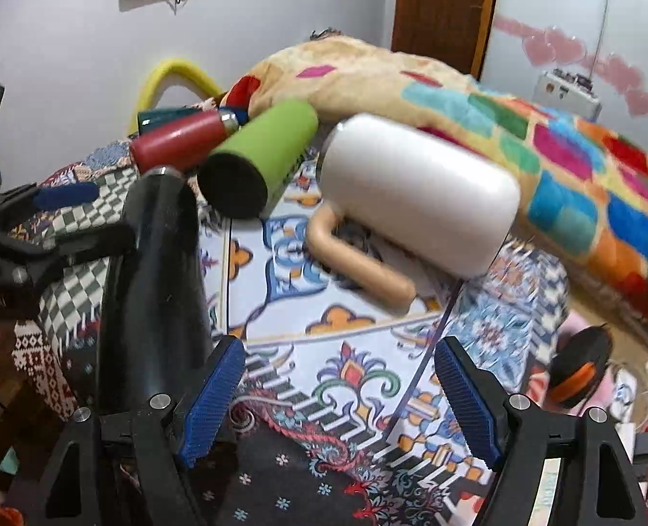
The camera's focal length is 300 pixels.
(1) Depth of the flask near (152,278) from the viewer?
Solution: approx. 12.4 centimeters
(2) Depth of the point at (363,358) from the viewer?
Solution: approx. 16.7 centimeters
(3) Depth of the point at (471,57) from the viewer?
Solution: approx. 182.9 centimeters
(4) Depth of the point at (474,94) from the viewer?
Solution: approx. 51.9 centimeters
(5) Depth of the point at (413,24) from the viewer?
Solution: approx. 193.9 centimeters
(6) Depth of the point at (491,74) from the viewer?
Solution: approx. 143.4 centimeters
